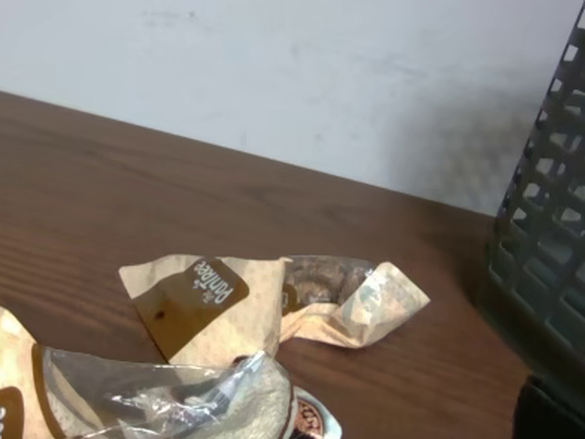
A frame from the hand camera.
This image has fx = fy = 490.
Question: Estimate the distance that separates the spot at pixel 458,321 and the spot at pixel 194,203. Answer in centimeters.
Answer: 26.2 centimeters

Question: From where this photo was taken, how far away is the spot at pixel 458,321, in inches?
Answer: 16.9 inches

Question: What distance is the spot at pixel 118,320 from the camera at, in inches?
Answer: 12.4 inches

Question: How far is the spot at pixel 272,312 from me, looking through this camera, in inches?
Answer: 11.8 inches

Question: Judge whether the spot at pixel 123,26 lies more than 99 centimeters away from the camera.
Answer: Nope

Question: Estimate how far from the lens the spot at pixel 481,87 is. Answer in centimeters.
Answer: 57.2 centimeters

